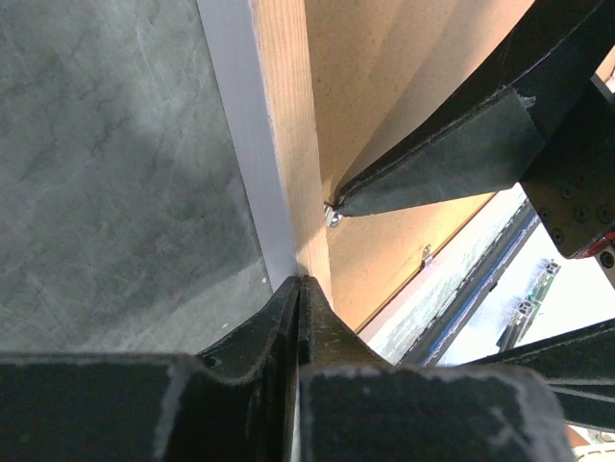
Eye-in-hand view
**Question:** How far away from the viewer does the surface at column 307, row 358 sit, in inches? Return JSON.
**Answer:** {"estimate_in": 3.1}

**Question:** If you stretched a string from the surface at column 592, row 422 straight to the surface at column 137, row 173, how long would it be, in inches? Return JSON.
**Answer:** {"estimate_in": 5.8}

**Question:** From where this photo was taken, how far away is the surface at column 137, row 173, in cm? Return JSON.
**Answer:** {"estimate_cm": 10.6}

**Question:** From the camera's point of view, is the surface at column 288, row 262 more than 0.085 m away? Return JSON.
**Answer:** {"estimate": true}

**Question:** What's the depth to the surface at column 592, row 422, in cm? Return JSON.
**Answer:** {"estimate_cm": 12.1}

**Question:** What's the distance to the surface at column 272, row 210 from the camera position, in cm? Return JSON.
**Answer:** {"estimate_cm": 13.0}

